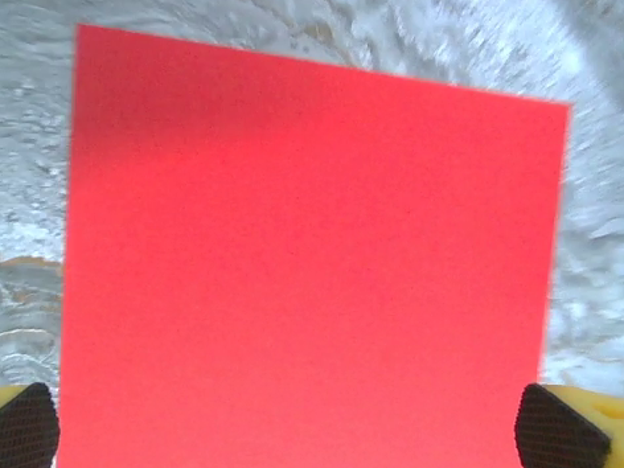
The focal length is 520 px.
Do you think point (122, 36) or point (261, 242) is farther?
point (261, 242)

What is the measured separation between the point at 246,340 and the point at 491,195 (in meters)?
0.111

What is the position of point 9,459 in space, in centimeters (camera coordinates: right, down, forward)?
(-4.7, 3.5, 7.7)

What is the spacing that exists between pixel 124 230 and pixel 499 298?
14.9 cm

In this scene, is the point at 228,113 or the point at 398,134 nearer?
the point at 228,113

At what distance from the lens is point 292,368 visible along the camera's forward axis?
7.25 inches

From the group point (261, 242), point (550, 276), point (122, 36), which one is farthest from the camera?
point (550, 276)

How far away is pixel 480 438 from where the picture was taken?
0.726 ft

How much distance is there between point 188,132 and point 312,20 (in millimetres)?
57

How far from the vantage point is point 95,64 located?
14.7 centimetres

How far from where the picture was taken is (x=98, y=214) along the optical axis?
153 mm

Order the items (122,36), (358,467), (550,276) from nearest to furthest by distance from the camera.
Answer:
(122,36) < (358,467) < (550,276)

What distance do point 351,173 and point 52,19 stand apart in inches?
4.16

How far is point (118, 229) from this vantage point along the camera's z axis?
15.6 cm

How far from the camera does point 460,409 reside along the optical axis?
215mm

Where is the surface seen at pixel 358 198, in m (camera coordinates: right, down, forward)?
(0.016, -0.013, 0.186)

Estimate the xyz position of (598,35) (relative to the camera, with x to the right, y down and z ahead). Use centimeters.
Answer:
(12.0, -8.3, 22.1)

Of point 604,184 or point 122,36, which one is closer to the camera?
point 122,36

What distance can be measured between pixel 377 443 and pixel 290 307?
67 millimetres

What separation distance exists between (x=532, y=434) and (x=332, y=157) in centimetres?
11.2

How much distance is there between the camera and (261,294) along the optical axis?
6.93 inches

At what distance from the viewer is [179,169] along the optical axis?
161mm

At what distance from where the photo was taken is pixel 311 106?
17.5 cm
